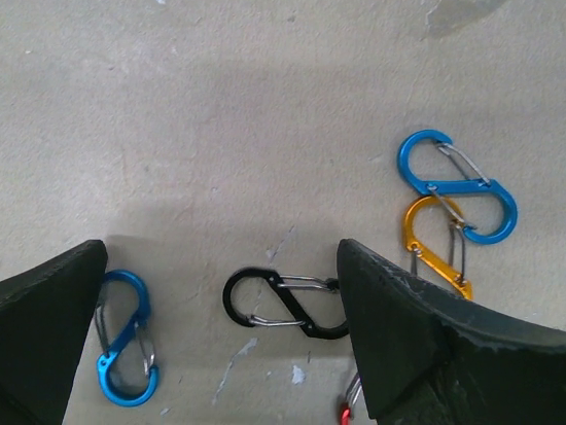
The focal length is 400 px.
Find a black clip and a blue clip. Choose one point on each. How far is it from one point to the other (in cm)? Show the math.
Black clip: pixel (329, 285), depth ≈ 15.1 cm
Blue clip: pixel (137, 326), depth ≈ 15.2 cm
Difference across the image ≈ 7.5 cm
Depth difference = 15.2 − 15.1 = 0.1 cm
Distance = √(difference across the image² + depth difference²) = √(7.5² + 0.1²) = 7.5 cm
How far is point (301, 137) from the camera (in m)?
0.153
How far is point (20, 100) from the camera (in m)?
0.156
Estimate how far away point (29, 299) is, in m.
0.093
